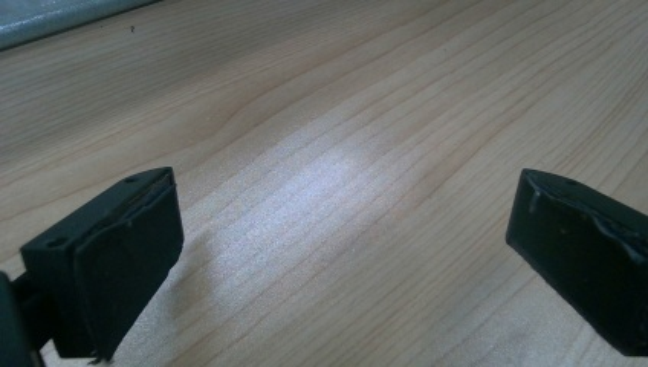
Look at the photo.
### If you measured straight from pixel (422, 54) to pixel (155, 276) with a ruler, what would you get (cm)? Round it. Number only.
15

### How far is pixel (422, 54) from where the picture was taken (cm)? Round it. Number only.
17

### Give me the depth of pixel (543, 28). Measure in cm. Round it. Number only.
19

### Is pixel (320, 74) or is pixel (447, 217) the farther one from the camera?
pixel (320, 74)

### What is the direct line distance between pixel (543, 28) and pixel (408, 94) (cm)? Round it. Number only.
10

### How far off is pixel (408, 94) from whoever took this picture (cm)? Round it. Number only.
15

### Measure how far pixel (447, 217) and pixel (349, 234) are from each other. Measure in cm. Round it. Number only.
4

